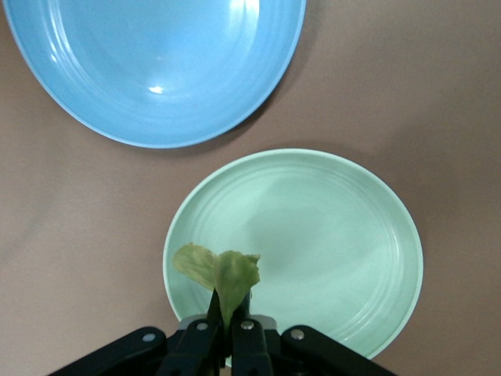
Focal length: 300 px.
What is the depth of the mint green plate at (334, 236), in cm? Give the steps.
Physical size ≈ 18.9 cm
Edge pixels: (173, 219), (422, 270)
Size in pixels = √((422 − 173)² + (270 − 219)²) = 254 px
Depth = focal length × physical size ÷ size in pixels = 300 × 18.9 ÷ 254 = 22.3 cm
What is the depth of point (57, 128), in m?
0.248
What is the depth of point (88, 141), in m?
0.249
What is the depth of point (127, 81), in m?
0.223
